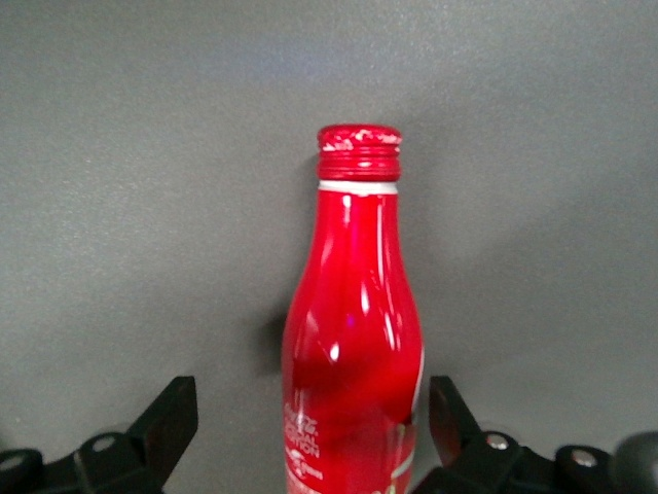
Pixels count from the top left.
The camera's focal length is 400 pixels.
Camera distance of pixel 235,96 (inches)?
6.0 in
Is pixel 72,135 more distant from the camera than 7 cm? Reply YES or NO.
YES
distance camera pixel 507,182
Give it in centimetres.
16.1 cm
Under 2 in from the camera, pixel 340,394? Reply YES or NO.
NO
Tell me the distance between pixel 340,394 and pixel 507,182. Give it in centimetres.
10.7 cm
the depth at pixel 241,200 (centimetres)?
15.9 cm
